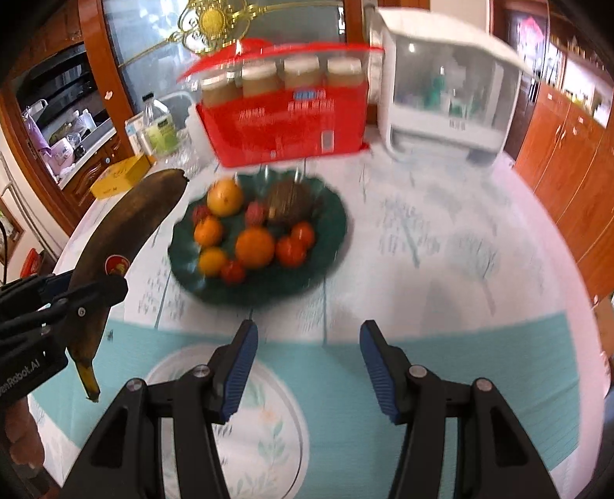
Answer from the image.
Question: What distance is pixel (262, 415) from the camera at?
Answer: 18 centimetres.

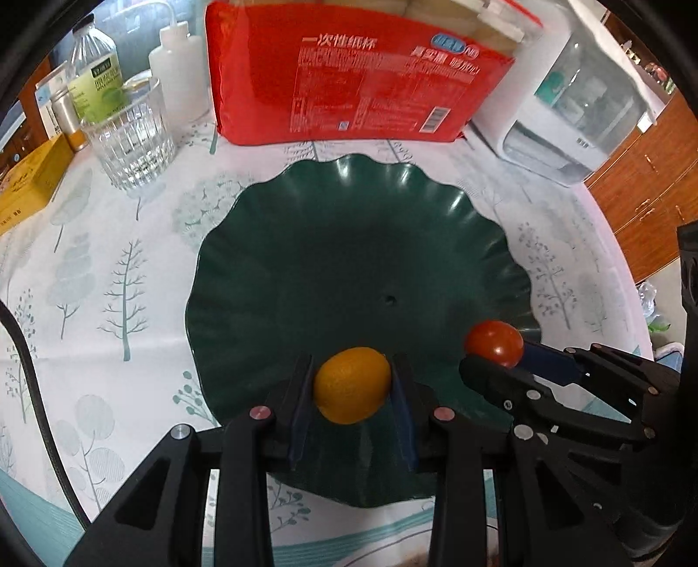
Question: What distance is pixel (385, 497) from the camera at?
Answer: 11 centimetres.

